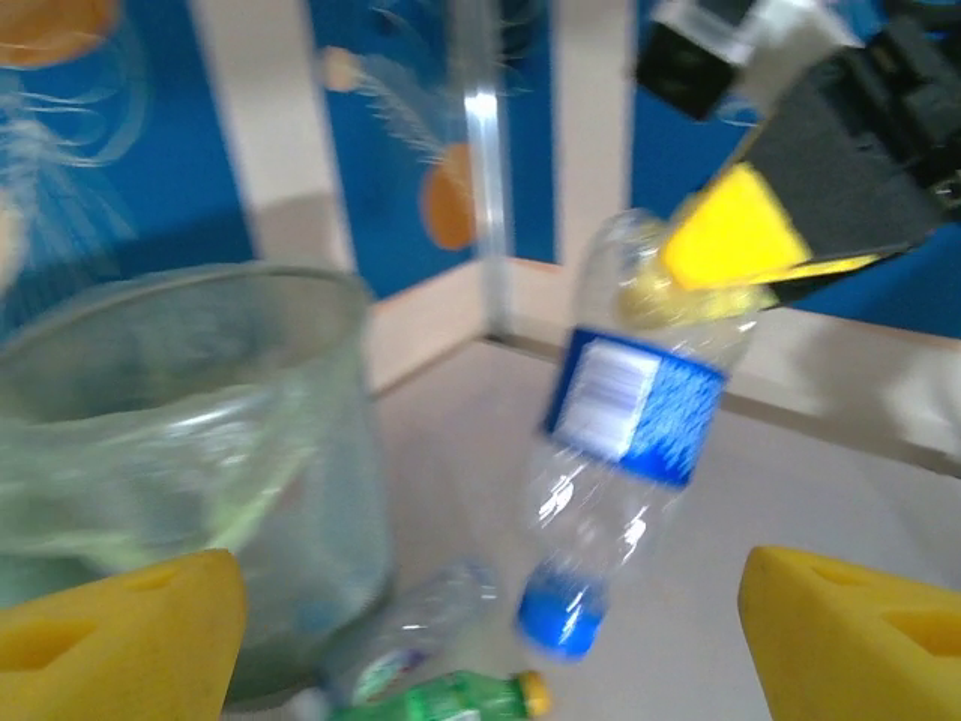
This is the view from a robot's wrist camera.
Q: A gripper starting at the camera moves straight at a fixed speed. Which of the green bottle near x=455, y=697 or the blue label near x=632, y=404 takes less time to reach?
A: the blue label
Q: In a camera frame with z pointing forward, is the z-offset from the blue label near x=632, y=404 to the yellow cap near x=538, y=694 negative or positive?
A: positive
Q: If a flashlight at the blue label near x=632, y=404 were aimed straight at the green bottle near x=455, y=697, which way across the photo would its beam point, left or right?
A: left
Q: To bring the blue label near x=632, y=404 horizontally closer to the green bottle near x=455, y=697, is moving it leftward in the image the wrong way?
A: no
